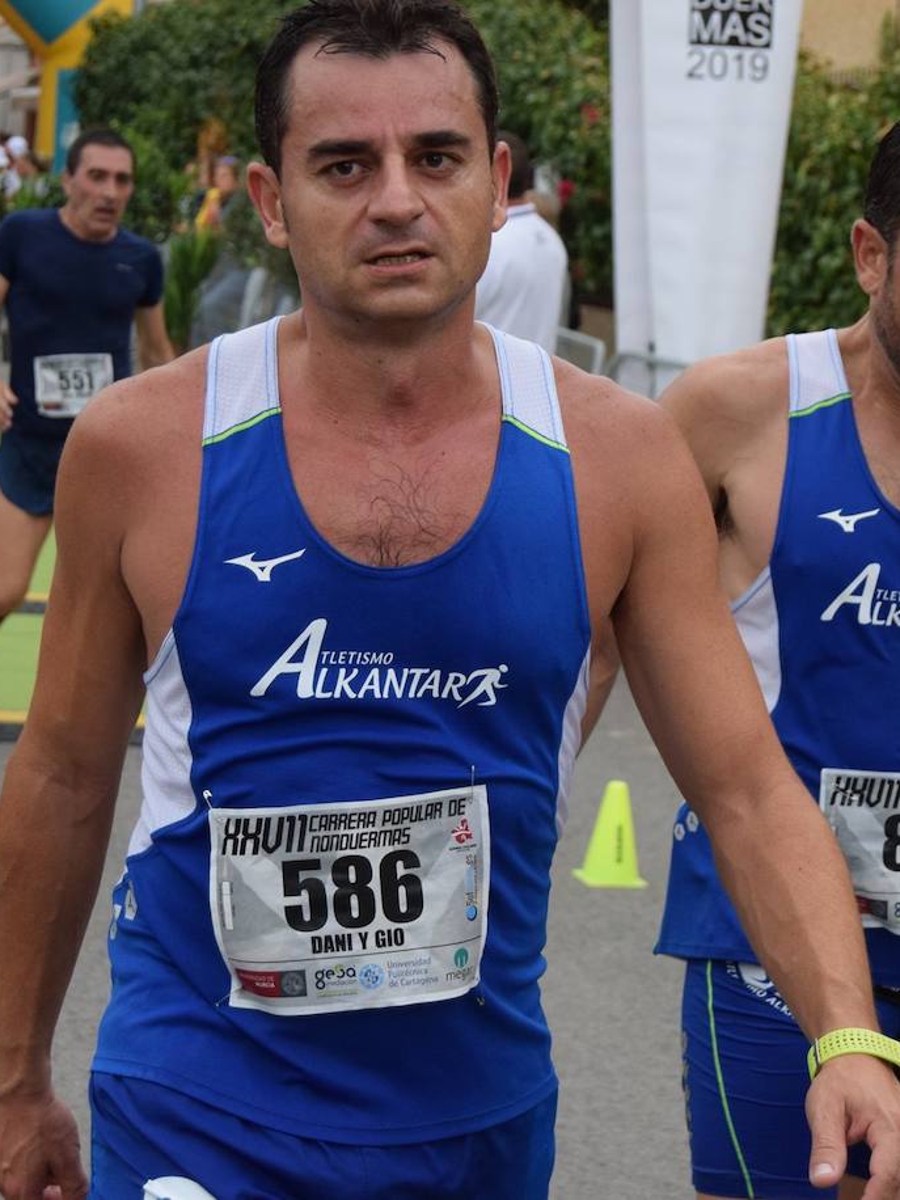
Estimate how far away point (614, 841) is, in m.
7.121
